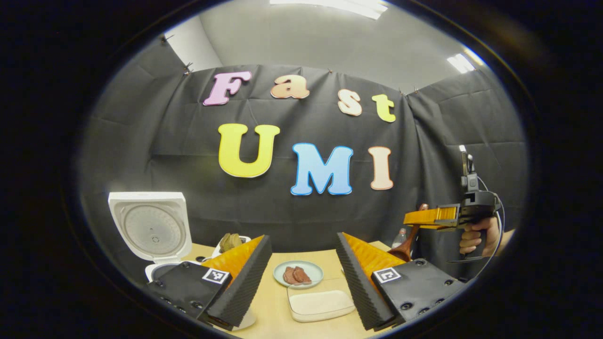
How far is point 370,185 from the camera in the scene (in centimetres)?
84.8

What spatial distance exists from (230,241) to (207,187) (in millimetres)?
404

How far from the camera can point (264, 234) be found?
0.78 meters

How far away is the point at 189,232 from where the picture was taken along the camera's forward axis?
0.33m

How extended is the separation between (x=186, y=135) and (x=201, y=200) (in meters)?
0.46

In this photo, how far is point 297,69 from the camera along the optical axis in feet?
2.92

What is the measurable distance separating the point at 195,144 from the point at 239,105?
386mm

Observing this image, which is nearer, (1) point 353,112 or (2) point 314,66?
(1) point 353,112

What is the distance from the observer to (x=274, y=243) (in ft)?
2.61

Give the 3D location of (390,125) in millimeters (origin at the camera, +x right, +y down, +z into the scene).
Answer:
(611, -358, 862)

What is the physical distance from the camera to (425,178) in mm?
695

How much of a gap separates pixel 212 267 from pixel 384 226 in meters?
1.00

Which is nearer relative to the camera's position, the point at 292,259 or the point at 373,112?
the point at 292,259

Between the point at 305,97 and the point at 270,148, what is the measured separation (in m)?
0.44

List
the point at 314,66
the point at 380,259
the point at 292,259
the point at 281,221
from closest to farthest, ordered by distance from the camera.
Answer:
1. the point at 380,259
2. the point at 292,259
3. the point at 281,221
4. the point at 314,66

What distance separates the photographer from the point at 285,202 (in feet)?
2.64

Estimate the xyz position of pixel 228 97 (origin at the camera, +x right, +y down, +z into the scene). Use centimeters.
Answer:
(-48.0, -55.1, 78.9)

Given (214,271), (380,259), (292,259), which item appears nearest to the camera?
(214,271)

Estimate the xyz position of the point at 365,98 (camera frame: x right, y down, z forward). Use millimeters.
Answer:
(453, -589, 873)

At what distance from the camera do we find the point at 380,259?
8.3 cm

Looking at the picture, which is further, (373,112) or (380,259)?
(373,112)

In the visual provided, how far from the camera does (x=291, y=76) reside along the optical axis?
0.87 meters

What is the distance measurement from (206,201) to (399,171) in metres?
1.18
